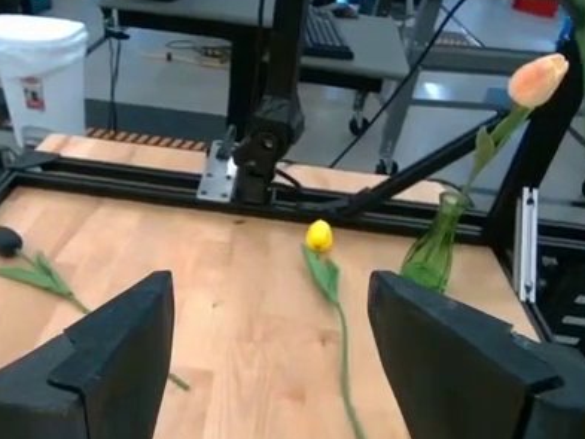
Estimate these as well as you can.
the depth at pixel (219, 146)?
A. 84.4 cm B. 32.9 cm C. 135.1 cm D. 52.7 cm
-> A.
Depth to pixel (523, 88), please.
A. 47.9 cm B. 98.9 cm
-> A.
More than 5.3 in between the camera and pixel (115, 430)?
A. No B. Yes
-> A.
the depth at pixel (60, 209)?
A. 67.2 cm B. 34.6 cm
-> A.
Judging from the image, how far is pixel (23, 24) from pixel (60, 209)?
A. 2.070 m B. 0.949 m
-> A.
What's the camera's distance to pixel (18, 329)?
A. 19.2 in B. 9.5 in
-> A.
